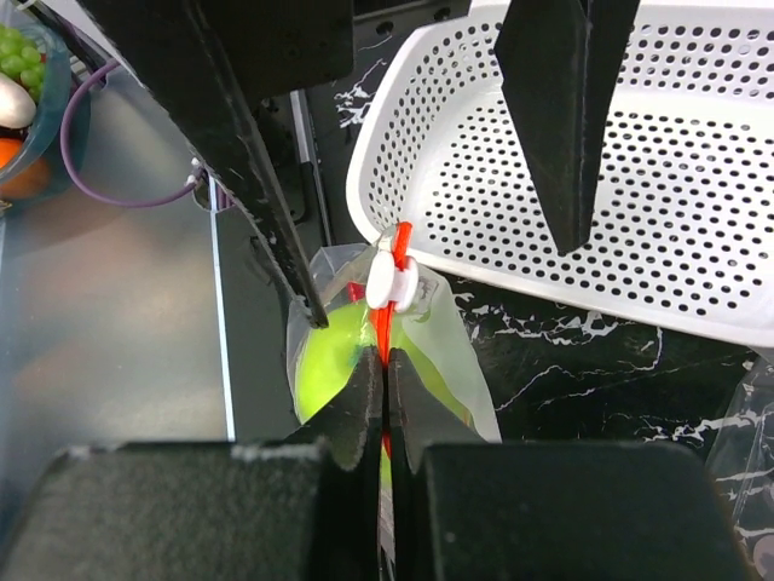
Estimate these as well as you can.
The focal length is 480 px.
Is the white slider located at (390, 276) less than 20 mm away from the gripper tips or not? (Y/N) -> N
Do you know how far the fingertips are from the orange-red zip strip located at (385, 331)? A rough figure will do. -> approximately 2 cm
